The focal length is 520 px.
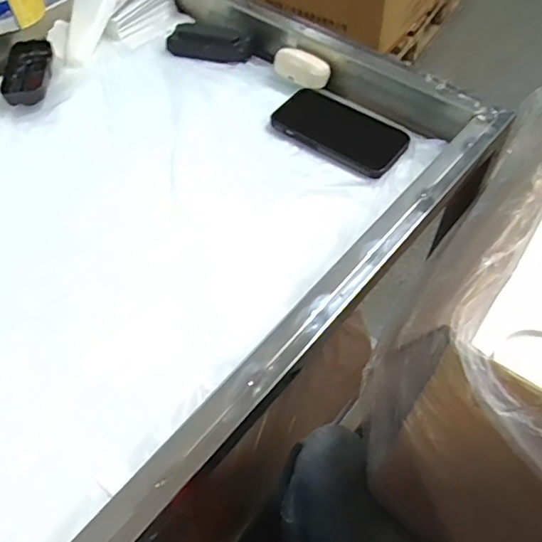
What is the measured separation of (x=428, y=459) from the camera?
430 millimetres

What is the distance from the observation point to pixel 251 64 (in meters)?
0.683

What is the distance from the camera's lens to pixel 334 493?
544 mm

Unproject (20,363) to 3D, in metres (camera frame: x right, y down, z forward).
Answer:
(-0.221, 0.082, 0.460)

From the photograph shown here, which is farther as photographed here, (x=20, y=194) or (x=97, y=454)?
(x=20, y=194)

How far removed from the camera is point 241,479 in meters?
0.860

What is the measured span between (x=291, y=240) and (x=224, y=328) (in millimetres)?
113

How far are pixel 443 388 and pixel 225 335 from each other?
18.3 centimetres

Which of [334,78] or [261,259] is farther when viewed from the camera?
[334,78]

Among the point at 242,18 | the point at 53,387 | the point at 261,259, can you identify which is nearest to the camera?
the point at 53,387

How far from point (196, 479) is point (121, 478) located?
515 millimetres

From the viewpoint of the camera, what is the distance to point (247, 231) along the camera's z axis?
0.526 m

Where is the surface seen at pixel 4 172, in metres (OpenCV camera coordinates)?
(-0.297, -0.110, 0.582)

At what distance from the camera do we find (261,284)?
48.3cm

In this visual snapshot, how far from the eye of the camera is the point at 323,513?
53.6 centimetres

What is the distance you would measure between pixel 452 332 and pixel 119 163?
39.9 centimetres

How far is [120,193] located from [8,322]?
0.173 metres

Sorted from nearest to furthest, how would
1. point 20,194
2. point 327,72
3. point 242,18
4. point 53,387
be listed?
point 53,387 < point 20,194 < point 327,72 < point 242,18

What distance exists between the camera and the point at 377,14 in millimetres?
1507

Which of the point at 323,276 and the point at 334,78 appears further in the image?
the point at 334,78

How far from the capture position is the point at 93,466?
39.2 cm

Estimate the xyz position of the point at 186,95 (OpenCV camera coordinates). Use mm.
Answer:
(-100, -207, 617)

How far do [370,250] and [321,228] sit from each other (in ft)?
0.225
